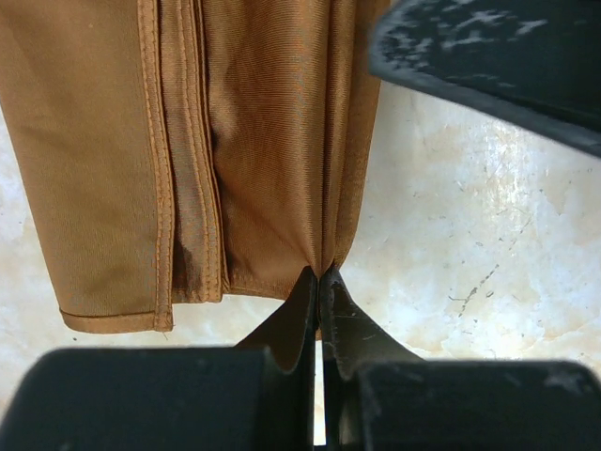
The surface at [433, 197] vs the surface at [453, 72], which is nearer the lens? Answer in a sentence.
The surface at [453, 72] is nearer the lens.
The surface at [49, 222] vs the surface at [307, 77], which is nearer the lens? Answer in a sentence.
The surface at [307, 77] is nearer the lens.
The surface at [178, 264] vs the surface at [107, 22], which is nearer the lens? Answer in a sentence.
The surface at [107, 22] is nearer the lens.
Find the real distance, not the image one, between the surface at [433, 197] and the surface at [307, 77]. Give it in cm. No need to be exact. Tell me briefly.
Somewhere around 8 centimeters.
